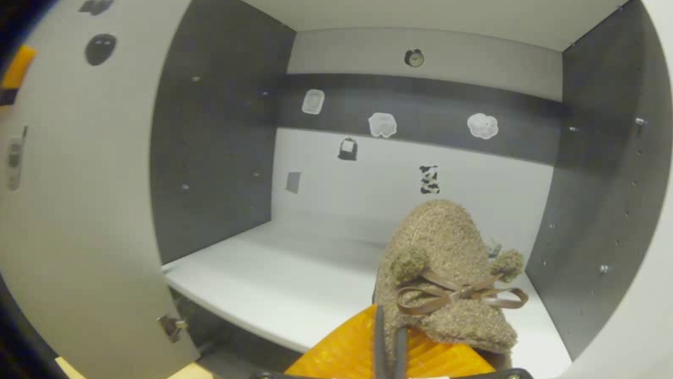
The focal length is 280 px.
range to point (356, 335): 0.103 m
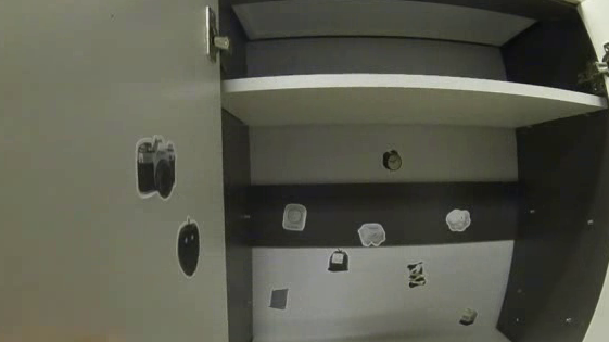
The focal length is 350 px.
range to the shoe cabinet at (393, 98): 0.381 m
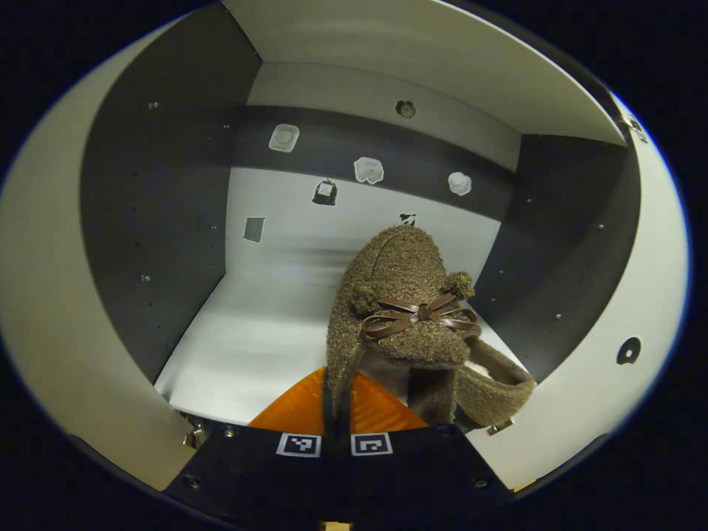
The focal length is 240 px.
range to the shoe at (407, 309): 0.144 m
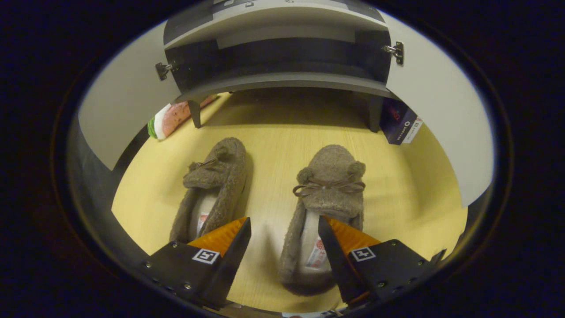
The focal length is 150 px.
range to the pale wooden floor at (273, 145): 0.272 m
